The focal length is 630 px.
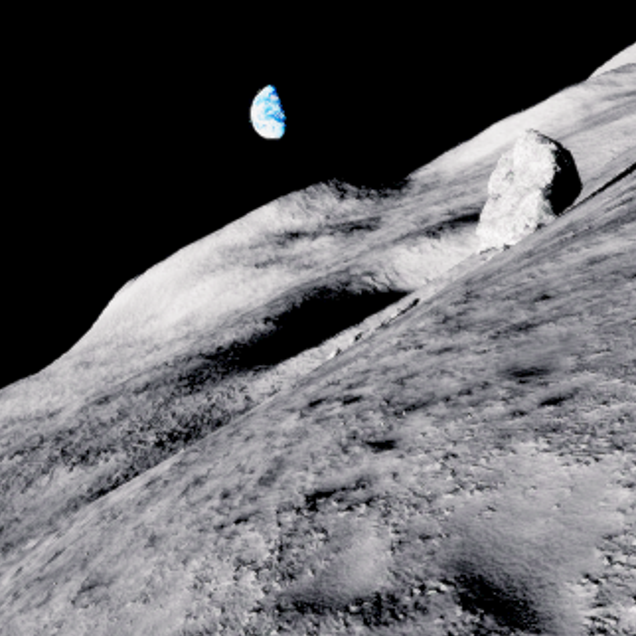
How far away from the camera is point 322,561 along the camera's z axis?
601 centimetres

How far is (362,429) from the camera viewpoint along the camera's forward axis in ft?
31.2

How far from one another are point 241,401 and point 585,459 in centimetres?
7180

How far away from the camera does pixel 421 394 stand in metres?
9.70

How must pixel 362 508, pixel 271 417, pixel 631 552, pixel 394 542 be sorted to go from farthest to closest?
pixel 271 417 → pixel 362 508 → pixel 394 542 → pixel 631 552

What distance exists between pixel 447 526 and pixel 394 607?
36.0 inches

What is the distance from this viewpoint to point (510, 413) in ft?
22.8

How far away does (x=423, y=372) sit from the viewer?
36.3ft

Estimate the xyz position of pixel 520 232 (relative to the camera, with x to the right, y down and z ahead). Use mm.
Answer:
(11318, -5075, 36419)

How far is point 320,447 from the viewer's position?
9.82 meters

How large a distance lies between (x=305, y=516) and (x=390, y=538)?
1.70m

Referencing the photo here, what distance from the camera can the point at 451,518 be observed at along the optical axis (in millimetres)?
5546

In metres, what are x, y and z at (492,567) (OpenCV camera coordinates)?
(1.13, 1.61, 4.62)

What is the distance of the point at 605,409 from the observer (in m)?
5.89

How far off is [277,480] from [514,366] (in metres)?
3.62

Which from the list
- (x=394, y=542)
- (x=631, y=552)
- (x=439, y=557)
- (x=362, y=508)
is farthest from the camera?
(x=362, y=508)

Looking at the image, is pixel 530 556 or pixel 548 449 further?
pixel 548 449

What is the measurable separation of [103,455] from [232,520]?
79.0 m

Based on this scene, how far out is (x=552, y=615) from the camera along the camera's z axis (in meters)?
3.91

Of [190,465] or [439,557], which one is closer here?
[439,557]

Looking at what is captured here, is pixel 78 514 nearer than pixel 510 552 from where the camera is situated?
No

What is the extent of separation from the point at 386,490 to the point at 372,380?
20.2 feet

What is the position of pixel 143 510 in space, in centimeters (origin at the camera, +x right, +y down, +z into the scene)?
(-371, 391, 1372)
